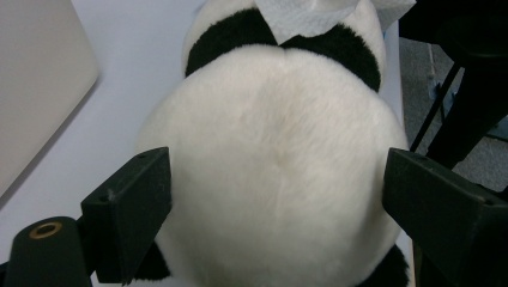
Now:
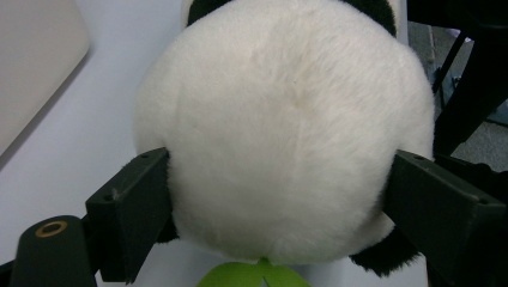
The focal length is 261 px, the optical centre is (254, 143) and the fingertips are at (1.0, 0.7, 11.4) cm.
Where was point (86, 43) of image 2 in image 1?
[96, 73]
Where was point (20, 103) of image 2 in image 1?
[36, 129]
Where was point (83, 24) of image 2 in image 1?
[93, 55]
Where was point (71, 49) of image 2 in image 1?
[81, 79]
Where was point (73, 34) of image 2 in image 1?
[84, 65]
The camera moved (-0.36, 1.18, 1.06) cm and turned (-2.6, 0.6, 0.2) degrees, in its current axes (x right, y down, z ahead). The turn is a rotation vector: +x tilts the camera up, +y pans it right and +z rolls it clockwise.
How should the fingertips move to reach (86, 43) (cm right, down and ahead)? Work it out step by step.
Same point in image 1: (96, 73)
Lens distortion: small
With the camera's turn undone = (96, 73) rotated by (2.6, -0.6, -0.2) degrees = (90, 60)
Shift in y = 60 - 43 = 17 px
Pixels from centre = 60 - 143 = -83 px
Depth = (focal length · move down - pixels from centre · move ahead) / shift = (261 · 1.18 - (-83) · 1.06) / 17 = (307.98 - (-87.98)) / 17 = 395.96 / 17 = 23.3 cm
Right of the camera ≈ -15.1 cm
Down from the camera ≈ -9.1 cm
From the fingertips = (right, down, depth) - fingertips = (-15.1, -9.1, 23.3) - (1.0, 0.7, 11.4) = (-16.1, -9.8, 11.9) cm
Would the fingertips close on that exact spot? no
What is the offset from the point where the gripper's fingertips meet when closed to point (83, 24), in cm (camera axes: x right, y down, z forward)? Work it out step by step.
Same point in image 1: (93, 55)
Lens distortion: small
With the camera's turn undone = (93, 55) rotated by (2.6, -0.6, -0.2) degrees = (86, 42)
Shift in y = 42 - 24 = 18 px
Pixels from centre = 42 - 143 = -101 px
Depth = (focal length · move down - pixels from centre · move ahead) / shift = (261 · 1.18 - (-101) · 1.06) / 18 = (307.98 - (-107.06)) / 18 = 415.04 / 18 = 23.1 cm
Right of the camera ≈ -15.3 cm
Down from the camera ≈ -10.7 cm
From the fingertips = (right, down, depth) - fingertips = (-15.3, -10.7, 23.1) - (1.0, 0.7, 11.4) = (-16.3, -11.4, 11.7) cm
Would the fingertips close on that exact spot? no
